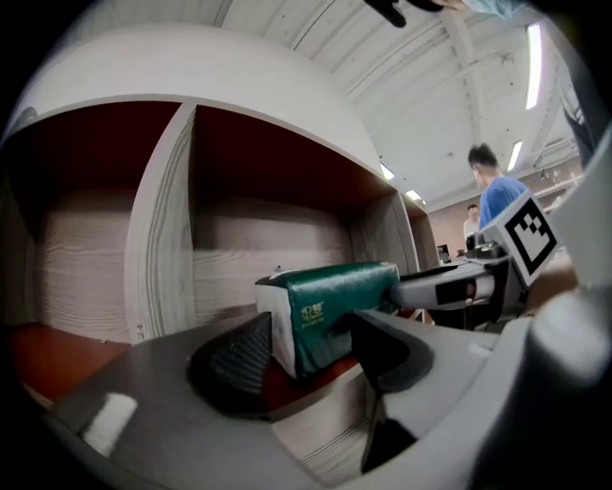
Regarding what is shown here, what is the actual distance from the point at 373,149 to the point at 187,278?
833 millimetres

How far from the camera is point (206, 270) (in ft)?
0.526

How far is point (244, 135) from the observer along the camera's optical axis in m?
0.107

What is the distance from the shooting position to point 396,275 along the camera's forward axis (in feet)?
0.468

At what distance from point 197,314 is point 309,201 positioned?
24.1 centimetres

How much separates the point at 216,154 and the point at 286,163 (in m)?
0.077

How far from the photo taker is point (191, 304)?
4.94 inches

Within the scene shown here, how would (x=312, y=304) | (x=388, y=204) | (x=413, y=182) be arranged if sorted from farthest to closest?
1. (x=413, y=182)
2. (x=388, y=204)
3. (x=312, y=304)

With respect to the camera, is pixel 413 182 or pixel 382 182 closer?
pixel 382 182

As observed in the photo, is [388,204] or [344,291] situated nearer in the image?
[344,291]

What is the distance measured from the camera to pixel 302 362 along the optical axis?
0.074 metres

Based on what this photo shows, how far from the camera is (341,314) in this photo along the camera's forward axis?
0.308 ft

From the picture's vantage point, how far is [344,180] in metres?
0.198

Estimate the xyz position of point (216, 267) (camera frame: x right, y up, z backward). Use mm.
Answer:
(-117, -31, -168)

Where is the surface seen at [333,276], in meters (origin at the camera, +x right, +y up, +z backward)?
(0.019, -0.023, -0.099)

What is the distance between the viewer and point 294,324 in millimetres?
76

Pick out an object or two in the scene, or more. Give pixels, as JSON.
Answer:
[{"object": "red floor", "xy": [292, 383]}]

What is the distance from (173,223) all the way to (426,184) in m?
4.335
